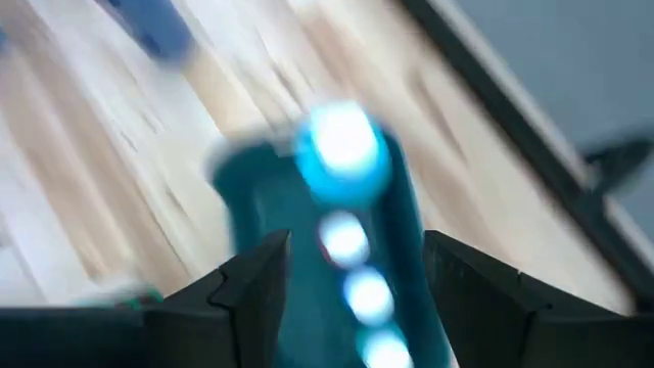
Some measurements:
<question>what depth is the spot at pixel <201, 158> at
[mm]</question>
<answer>324 mm.</answer>
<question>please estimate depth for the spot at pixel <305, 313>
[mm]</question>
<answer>298 mm.</answer>
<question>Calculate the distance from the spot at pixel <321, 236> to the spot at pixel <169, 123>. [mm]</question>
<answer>189 mm.</answer>
